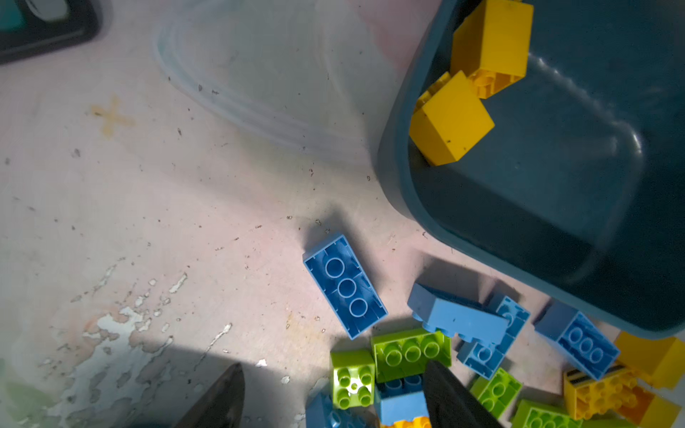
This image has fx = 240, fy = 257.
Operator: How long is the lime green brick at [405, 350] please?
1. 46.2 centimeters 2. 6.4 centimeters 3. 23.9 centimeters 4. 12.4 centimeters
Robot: 2.
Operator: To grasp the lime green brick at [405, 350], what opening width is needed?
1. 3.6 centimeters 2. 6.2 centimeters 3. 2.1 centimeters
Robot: 1.
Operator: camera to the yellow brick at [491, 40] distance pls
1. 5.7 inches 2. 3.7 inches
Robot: 1.
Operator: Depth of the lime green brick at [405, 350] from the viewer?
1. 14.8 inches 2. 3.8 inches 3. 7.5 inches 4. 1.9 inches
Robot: 3.
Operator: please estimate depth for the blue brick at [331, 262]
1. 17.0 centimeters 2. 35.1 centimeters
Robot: 1.
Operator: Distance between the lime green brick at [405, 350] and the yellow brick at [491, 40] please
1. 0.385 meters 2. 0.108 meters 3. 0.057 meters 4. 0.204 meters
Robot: 4.
